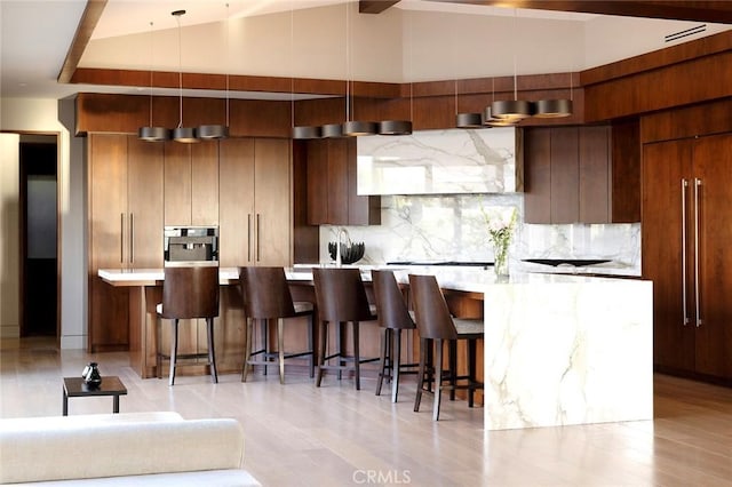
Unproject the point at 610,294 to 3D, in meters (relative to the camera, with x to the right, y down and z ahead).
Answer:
(1.53, 0.32, 6.26)

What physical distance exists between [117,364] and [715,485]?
237 inches

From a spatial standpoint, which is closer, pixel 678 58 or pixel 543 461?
pixel 543 461

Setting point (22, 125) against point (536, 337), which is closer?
point (536, 337)

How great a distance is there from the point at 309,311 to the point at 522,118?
2.32m

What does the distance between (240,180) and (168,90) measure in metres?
1.25

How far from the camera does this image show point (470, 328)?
251 inches

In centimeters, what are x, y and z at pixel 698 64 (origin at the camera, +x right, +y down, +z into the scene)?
(260, -140, 782)

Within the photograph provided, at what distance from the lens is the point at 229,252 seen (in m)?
10.6

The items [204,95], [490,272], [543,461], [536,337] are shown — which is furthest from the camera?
[204,95]

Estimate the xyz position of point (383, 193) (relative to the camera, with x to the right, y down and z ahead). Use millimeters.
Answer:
(183, -515, 10352)

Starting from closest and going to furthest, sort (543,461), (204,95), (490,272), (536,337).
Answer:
(543,461) → (536,337) → (490,272) → (204,95)

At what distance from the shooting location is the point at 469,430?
19.6 feet

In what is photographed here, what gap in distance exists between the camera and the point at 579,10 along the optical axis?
17.5 ft

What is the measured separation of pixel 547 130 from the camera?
32.6 feet

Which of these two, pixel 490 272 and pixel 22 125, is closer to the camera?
pixel 490 272

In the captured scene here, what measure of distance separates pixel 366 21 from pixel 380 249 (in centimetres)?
246

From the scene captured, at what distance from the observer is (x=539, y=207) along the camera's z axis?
10.0 metres

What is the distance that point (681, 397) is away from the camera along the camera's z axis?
23.7 ft

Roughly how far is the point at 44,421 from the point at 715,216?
561cm

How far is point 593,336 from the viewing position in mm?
6234

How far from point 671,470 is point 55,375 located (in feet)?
17.8

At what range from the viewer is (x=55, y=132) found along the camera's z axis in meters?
10.5
